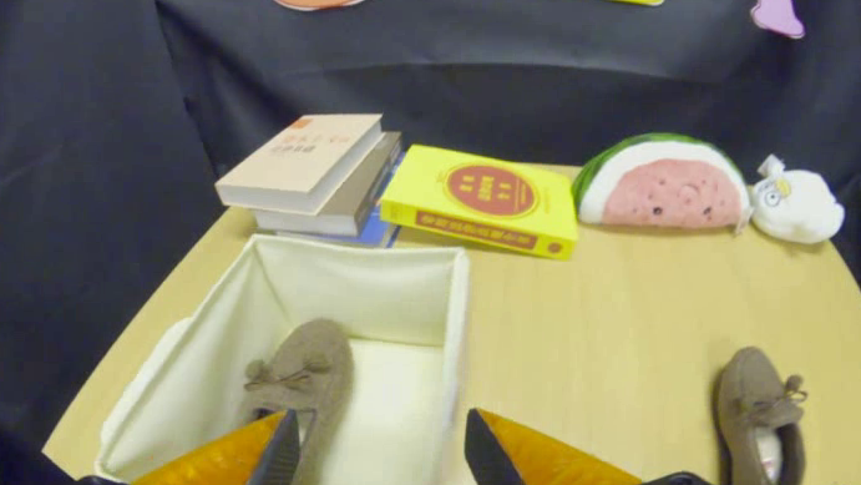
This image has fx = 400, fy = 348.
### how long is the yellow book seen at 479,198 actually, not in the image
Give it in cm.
I'd put the yellow book seen at 479,198 at 26.3cm.

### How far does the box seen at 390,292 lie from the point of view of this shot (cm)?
Estimated at 33.0cm.

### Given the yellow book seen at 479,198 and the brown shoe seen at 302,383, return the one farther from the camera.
The yellow book is the more distant one.

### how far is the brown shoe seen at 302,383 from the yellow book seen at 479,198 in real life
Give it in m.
The distance is about 0.358m.

